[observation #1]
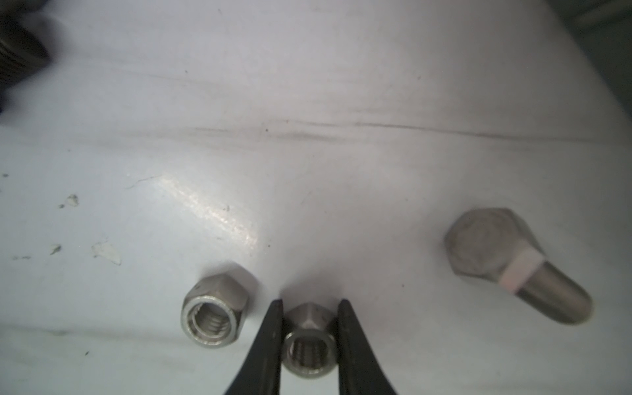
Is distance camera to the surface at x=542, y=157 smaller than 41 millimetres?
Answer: nope
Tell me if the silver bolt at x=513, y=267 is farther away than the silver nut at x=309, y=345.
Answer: nope
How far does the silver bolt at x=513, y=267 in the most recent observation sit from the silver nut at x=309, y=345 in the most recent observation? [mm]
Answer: The silver nut at x=309, y=345 in the most recent observation and the silver bolt at x=513, y=267 in the most recent observation are 75 millimetres apart.
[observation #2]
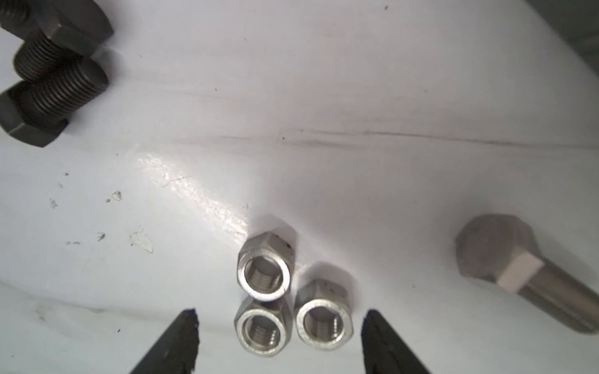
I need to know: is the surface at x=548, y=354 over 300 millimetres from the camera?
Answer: nope
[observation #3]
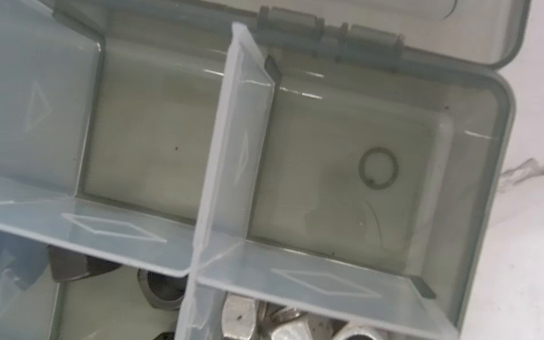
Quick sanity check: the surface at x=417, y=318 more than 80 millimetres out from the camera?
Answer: yep
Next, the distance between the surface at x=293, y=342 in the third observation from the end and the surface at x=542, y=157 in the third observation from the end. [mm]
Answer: Taking depth into account, the surface at x=293, y=342 in the third observation from the end and the surface at x=542, y=157 in the third observation from the end are 115 millimetres apart.
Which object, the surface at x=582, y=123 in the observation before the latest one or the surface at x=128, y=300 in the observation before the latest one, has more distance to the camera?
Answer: Comparing the surface at x=582, y=123 in the observation before the latest one with the surface at x=128, y=300 in the observation before the latest one, the object at greater depth is the surface at x=128, y=300 in the observation before the latest one.
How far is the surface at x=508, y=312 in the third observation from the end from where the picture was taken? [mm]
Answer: The surface at x=508, y=312 in the third observation from the end sits 94 millimetres from the camera.
